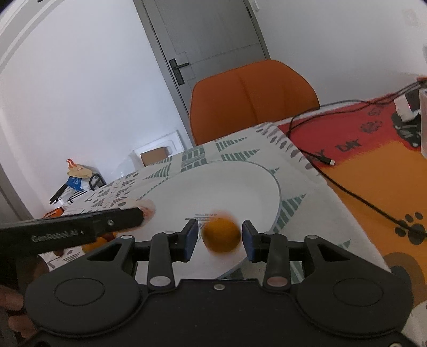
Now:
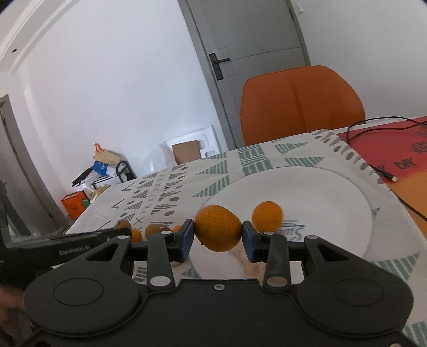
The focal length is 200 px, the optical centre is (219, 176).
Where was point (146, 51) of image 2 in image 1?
[108, 63]
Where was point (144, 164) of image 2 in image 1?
[116, 175]
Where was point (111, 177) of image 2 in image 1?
[85, 191]
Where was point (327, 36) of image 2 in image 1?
[283, 30]
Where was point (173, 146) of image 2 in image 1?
[142, 154]
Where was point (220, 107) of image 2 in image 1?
[183, 111]
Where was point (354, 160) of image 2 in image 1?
[286, 148]
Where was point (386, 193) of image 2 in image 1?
[315, 177]
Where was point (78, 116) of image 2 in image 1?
[50, 134]
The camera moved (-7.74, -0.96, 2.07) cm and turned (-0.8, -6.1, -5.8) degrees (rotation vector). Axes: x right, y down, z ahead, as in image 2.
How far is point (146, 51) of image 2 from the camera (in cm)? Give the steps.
In image 1: (108, 63)
Lens distortion: too large to triangulate
Estimated depth ~ 136.0 cm
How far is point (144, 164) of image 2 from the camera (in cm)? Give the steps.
In image 1: (116, 175)
Lens distortion: too large to triangulate
Estimated depth ~ 174.1 cm
